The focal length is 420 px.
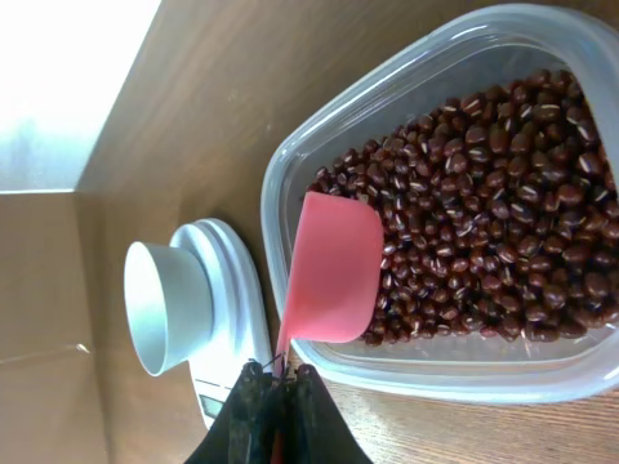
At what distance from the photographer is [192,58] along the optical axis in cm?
44.8

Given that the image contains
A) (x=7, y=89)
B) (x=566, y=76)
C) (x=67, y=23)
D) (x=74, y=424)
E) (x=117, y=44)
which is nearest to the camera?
(x=566, y=76)

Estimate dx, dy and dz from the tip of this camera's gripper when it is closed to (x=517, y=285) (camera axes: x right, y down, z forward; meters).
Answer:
(0.078, -0.016, 0.056)

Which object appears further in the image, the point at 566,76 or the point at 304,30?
the point at 304,30

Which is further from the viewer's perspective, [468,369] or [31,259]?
[31,259]

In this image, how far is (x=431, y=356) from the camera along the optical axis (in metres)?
0.17

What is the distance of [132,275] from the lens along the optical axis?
1.338 feet

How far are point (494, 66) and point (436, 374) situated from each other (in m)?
0.11

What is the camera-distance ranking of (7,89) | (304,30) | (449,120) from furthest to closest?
(7,89), (304,30), (449,120)

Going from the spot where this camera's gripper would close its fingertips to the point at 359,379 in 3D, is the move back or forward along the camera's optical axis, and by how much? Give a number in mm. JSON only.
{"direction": "forward", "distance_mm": 82}

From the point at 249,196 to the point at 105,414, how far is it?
0.90 m

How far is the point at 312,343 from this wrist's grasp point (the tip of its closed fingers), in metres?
0.11

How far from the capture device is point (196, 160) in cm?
45.9

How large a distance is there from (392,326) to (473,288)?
42mm

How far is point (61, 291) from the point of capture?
1045 millimetres

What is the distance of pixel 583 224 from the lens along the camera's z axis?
0.14 metres

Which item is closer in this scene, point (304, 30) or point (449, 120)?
point (449, 120)

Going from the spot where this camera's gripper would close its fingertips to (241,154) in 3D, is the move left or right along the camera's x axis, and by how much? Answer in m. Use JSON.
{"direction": "left", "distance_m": 0.057}

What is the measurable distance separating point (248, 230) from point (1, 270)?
923 mm

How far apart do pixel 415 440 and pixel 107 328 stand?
0.83 m

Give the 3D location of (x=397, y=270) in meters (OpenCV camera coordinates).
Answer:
(0.038, 0.016, 0.183)

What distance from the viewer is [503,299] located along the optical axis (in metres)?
0.15

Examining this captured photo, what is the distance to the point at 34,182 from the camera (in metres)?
1.01

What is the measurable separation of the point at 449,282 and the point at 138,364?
69.4 centimetres

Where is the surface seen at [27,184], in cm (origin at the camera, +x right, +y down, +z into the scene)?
(-70.7, -11.8, 100.7)

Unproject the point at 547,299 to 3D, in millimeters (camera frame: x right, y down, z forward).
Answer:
(78, 22, 142)

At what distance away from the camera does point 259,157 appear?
35.7 cm
